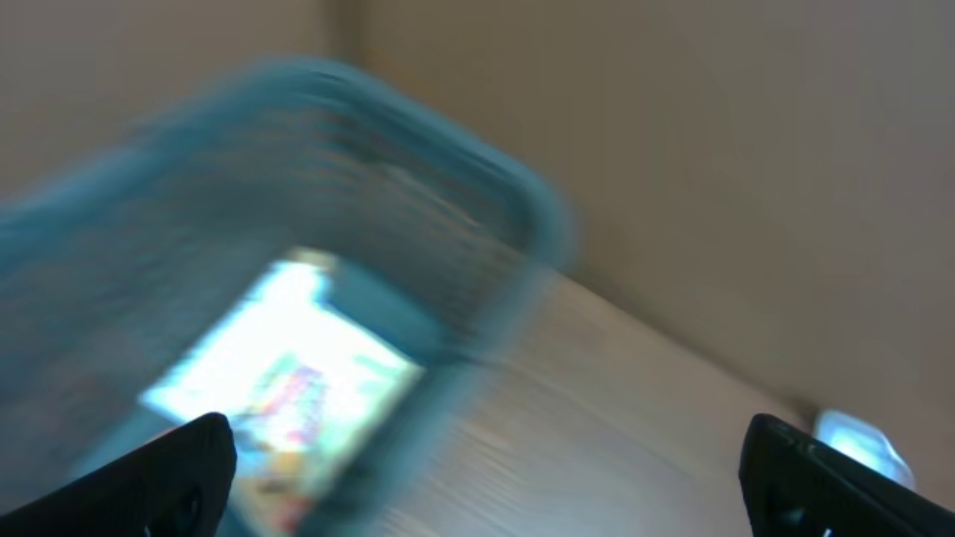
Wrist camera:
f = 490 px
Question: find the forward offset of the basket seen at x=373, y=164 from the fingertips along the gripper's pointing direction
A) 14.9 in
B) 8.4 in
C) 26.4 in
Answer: A) 14.9 in

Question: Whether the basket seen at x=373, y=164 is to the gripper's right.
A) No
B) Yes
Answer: A) No

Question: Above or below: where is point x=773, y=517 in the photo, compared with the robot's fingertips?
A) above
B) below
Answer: B) below

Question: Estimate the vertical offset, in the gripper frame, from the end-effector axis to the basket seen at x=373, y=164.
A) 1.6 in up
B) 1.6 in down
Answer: B) 1.6 in down

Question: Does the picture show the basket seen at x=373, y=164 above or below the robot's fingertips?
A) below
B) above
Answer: B) above

